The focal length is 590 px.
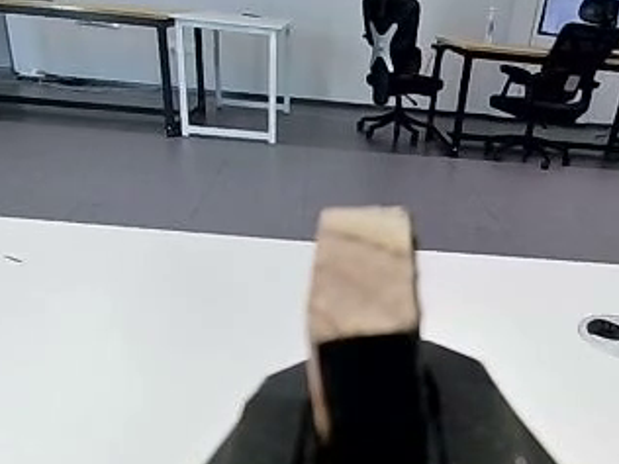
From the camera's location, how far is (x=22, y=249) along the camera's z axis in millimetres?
401

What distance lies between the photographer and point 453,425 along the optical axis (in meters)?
0.065

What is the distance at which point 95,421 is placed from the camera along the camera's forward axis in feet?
0.808

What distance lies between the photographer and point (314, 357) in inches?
2.59

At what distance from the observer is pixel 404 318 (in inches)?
2.53

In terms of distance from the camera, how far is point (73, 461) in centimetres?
22.5

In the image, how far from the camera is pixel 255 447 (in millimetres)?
65

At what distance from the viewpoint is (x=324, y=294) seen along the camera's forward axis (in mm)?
69
